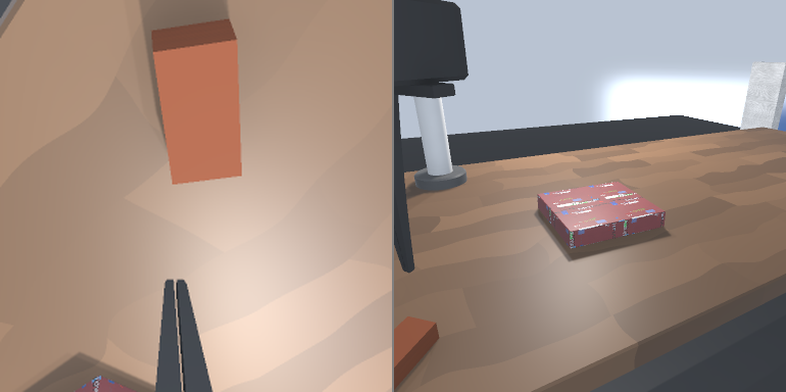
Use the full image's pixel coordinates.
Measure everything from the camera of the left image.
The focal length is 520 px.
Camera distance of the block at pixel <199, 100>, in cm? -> It's roughly 18.6 cm from the lens.
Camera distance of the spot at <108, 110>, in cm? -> It's roughly 20.4 cm from the lens.
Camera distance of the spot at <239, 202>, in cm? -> It's roughly 24.4 cm from the lens.
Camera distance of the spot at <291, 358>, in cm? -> It's roughly 33.7 cm from the lens.
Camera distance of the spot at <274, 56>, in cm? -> It's roughly 19.6 cm from the lens.
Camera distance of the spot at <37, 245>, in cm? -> It's roughly 25.0 cm from the lens.
